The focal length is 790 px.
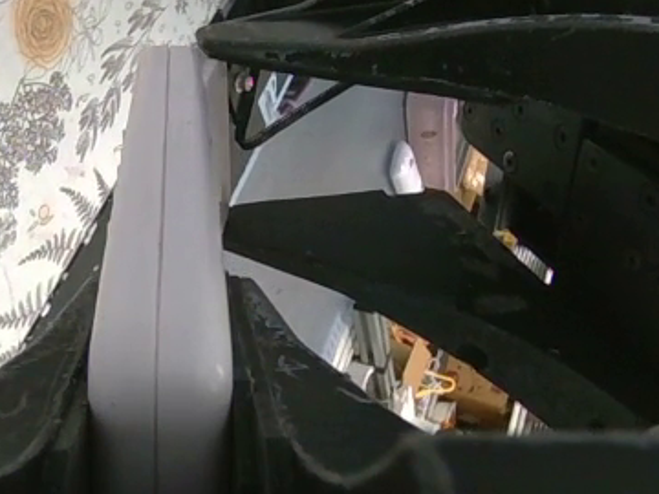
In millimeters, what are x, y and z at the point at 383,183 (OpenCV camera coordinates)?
(60, -76, 961)

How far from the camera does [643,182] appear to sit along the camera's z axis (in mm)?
178

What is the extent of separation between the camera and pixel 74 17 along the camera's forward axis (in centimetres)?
35.4

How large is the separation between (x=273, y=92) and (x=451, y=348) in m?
0.415

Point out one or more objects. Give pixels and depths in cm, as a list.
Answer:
- remote control (158, 297): 9.4 cm

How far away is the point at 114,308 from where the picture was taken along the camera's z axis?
3.56 inches

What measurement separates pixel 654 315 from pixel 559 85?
0.056 metres

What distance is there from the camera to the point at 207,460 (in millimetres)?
86

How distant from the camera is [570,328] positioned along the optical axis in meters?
0.197

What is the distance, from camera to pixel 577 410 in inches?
7.35

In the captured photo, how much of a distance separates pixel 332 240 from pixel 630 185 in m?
0.073

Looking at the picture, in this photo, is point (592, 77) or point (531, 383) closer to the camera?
point (592, 77)

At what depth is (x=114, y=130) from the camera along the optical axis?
1.334 ft

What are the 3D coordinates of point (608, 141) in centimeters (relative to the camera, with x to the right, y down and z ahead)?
(6.1, -2.4, 18.8)

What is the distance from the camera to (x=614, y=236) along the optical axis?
0.619 ft

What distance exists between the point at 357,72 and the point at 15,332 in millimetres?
257

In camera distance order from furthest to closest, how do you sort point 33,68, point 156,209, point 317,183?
point 317,183, point 33,68, point 156,209

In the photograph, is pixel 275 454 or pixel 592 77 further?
pixel 592 77
